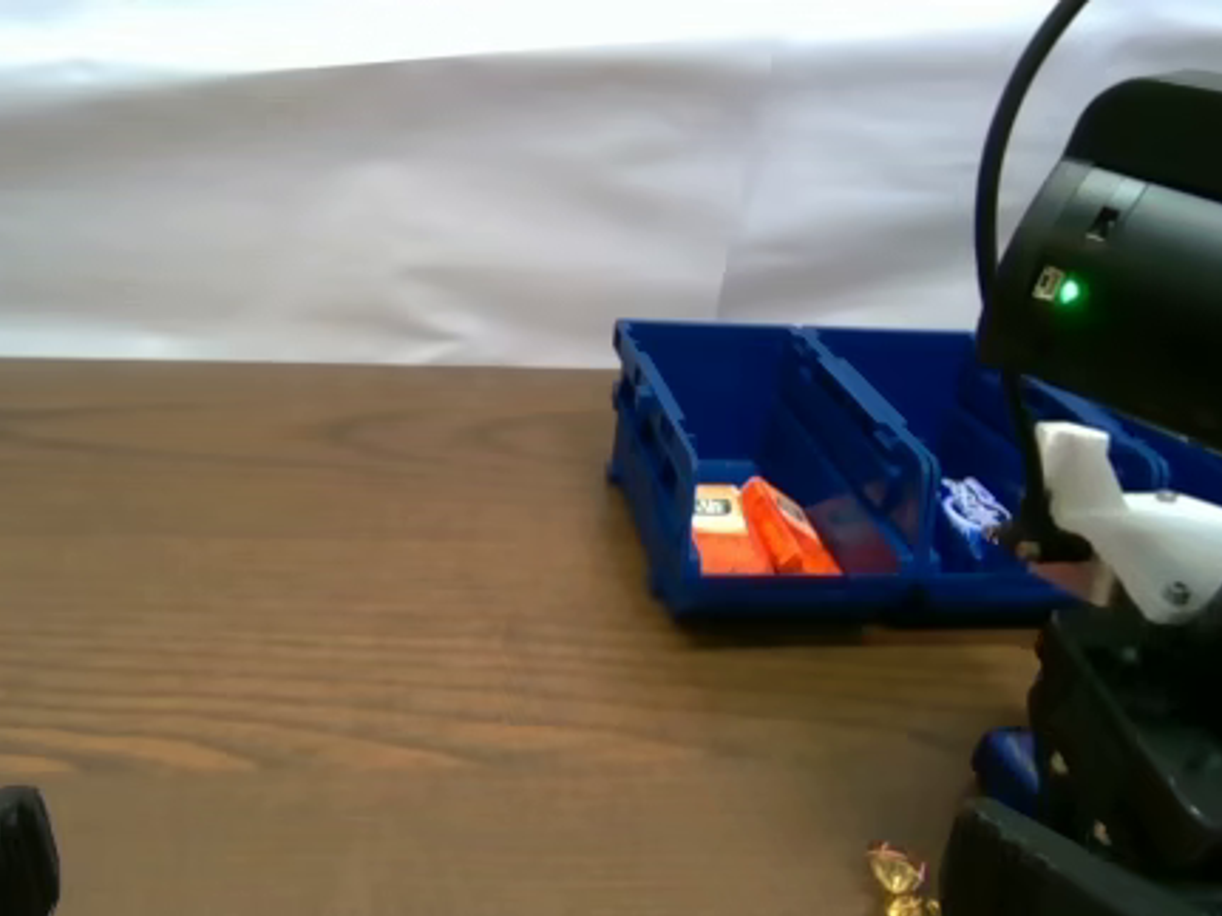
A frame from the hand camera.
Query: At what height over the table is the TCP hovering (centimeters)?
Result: 17.0
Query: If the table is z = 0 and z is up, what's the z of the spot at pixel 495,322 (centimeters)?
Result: 3.4
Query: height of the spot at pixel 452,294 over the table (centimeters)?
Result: 5.2
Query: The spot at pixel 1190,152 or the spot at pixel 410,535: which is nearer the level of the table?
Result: spot at pixel 410,535
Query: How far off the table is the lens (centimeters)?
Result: 25.1
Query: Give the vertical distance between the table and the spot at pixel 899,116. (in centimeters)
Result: 17.3
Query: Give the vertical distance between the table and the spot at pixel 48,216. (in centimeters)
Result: 9.1
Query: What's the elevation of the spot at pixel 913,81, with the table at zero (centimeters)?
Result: 19.2
